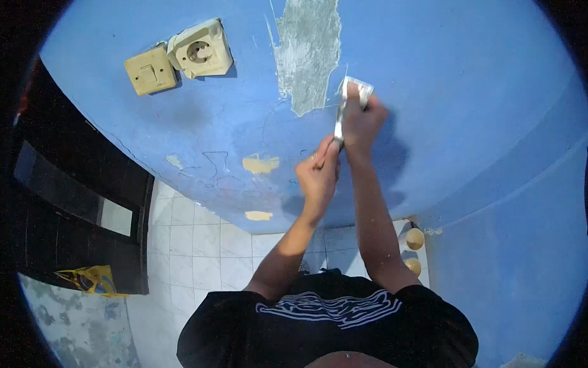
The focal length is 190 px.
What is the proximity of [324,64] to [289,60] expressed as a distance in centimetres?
5.4

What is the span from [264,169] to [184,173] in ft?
0.86

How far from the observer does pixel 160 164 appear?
1.577ft

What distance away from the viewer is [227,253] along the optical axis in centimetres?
159.9

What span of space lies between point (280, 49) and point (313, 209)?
0.28 meters

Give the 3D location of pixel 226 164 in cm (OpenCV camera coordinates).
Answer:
(-18.8, -5.6, 51.9)

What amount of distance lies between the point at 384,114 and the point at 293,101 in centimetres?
16.2

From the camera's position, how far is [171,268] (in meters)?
1.60

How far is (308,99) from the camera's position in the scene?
32.8 centimetres

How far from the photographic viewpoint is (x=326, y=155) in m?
0.34

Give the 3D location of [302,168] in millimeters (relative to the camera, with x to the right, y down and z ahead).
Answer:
(15, -27, 335)

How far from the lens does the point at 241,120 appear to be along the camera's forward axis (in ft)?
1.21

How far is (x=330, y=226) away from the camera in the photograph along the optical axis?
1487mm

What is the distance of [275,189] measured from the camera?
2.356 ft

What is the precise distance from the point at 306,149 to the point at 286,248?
24.7 cm

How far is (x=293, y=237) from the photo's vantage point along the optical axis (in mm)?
373

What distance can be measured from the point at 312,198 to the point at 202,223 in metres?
1.73

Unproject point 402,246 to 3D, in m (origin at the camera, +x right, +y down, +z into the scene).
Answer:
(0.892, 0.510, 1.359)
